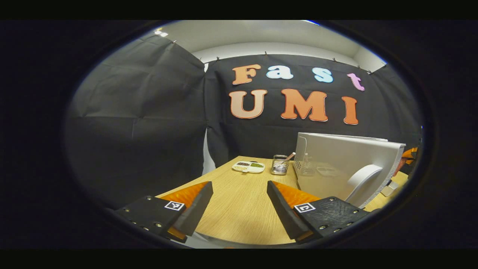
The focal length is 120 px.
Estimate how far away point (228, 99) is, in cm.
105.9
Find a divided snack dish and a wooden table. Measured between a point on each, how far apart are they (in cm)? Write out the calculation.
Divided snack dish: pixel (248, 167), depth ~ 66.8 cm
Wooden table: pixel (239, 220), depth ~ 23.9 cm
Difference in the image plane ~ 7.3 cm
Depth difference = 66.8 - 23.9 = 42.9 cm
Distance = sqrt(difference in the image plane**2 + depth difference**2) = sqrt(7.3**2 + 42.9**2) = 43.5 cm
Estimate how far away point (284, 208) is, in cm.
8.6
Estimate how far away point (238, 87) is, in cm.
101.8
